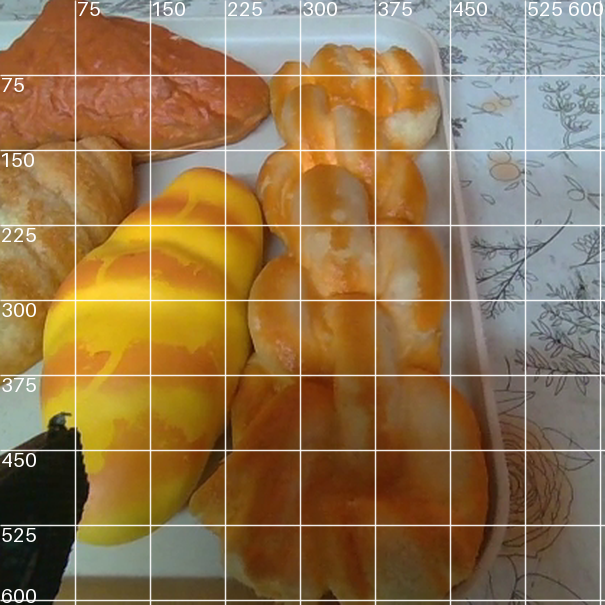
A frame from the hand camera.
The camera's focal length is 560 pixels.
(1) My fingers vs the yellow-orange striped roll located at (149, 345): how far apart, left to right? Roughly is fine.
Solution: 5cm to the left
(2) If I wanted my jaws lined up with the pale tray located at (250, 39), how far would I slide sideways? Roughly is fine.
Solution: 5cm to the left
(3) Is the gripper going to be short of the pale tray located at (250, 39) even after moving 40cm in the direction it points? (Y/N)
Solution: N
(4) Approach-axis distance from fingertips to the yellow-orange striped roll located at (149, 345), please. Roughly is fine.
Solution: 5cm
